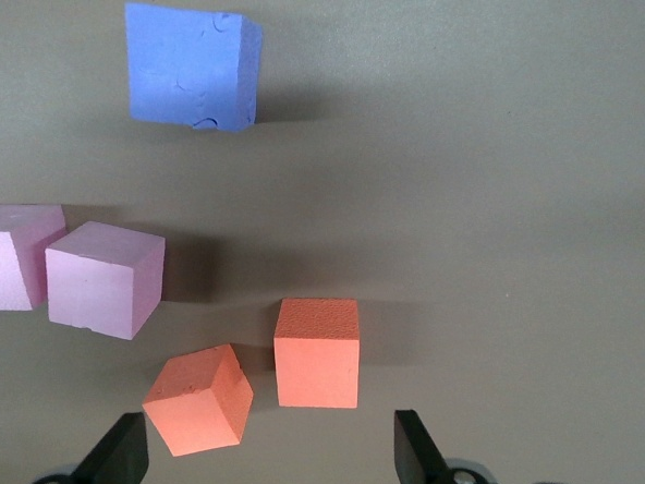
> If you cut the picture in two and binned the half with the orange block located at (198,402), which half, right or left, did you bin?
left
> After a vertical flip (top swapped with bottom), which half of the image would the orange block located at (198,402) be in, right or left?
left
